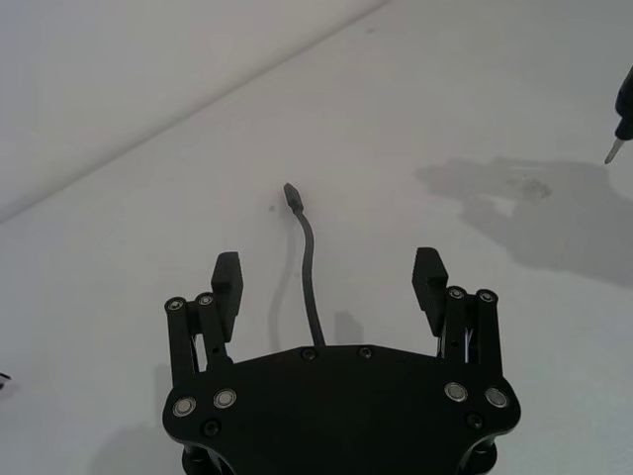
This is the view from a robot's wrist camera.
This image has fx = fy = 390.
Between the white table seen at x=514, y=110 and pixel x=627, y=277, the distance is 19.4 cm.
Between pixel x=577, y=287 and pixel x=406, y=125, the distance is 21.9 cm.
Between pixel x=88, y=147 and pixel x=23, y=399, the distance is 23.9 cm.
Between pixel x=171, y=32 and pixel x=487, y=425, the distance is 44.5 cm.
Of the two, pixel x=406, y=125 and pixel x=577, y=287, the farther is pixel x=406, y=125.
